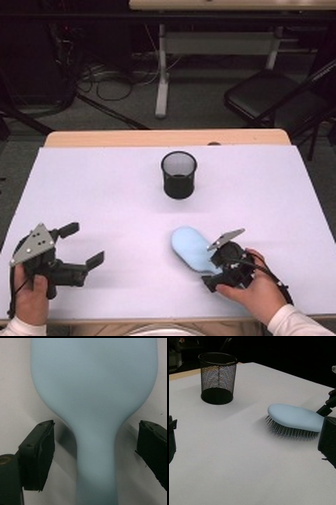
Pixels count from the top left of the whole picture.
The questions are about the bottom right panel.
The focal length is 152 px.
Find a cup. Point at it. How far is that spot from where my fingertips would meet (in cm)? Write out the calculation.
Where the fingertips would meet: pixel (250, 424), depth ≈ 11.2 cm
Cup: pixel (218, 377), depth ≈ 32.2 cm
Forward = object depth - fingertip depth = 32.2 - 11.2 = 21.0 cm
Right of the fingertips ≈ -5.1 cm
Down from the fingertips ≈ -9.6 cm
Straight-line distance = sqrt(forward^2 + right^2 + down^2) = sqrt(21.0^2 + (-5.1)^2 + (-9.6)^2) = 23.6 cm
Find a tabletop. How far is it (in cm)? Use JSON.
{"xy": [236, 453], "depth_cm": 24.9}
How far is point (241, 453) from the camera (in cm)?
25.0
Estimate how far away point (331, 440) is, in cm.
8.2
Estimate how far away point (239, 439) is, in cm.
27.5
